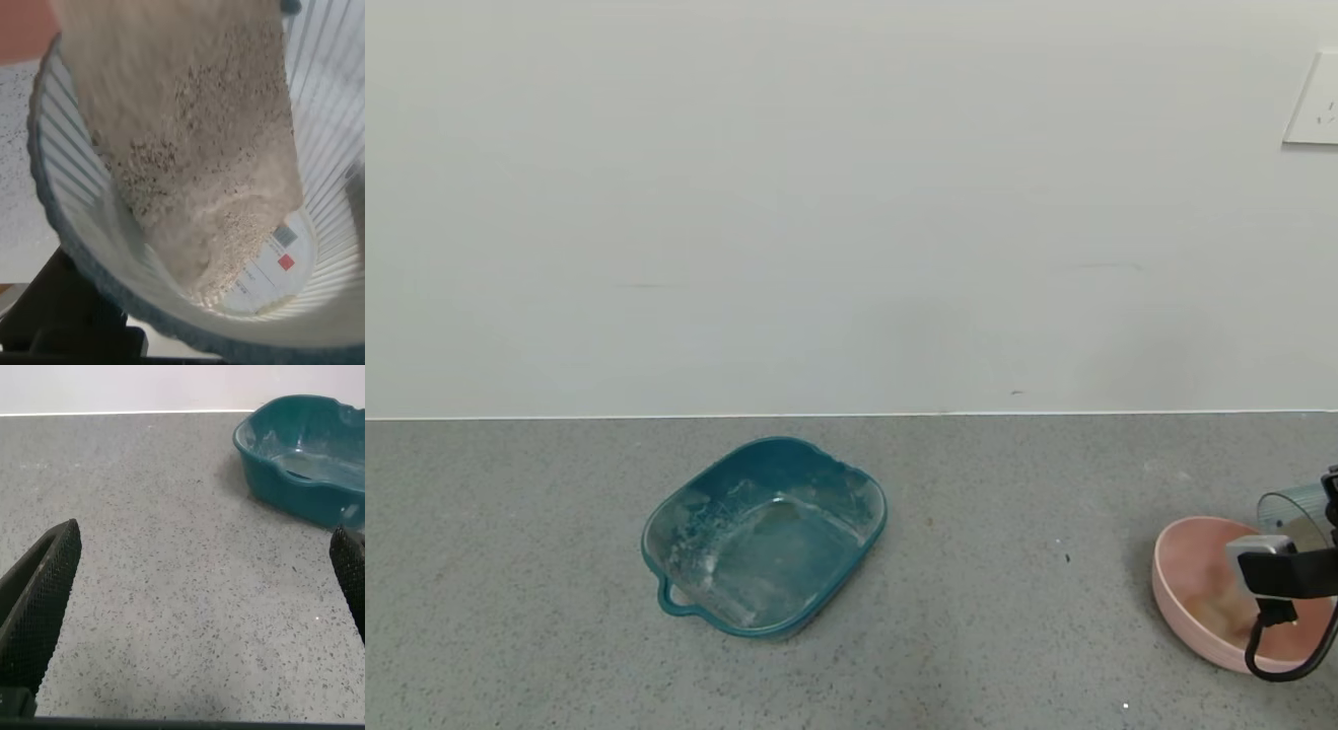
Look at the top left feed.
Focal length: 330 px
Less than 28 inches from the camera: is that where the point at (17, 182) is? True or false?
True
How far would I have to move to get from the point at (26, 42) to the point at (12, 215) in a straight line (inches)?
Approximately 13.4 inches
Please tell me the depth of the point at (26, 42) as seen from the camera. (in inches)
Approximately 4.1 inches
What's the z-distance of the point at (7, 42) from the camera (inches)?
Approximately 3.9 inches
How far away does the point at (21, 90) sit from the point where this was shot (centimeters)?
Approximately 23.2 centimeters
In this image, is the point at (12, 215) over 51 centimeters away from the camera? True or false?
False
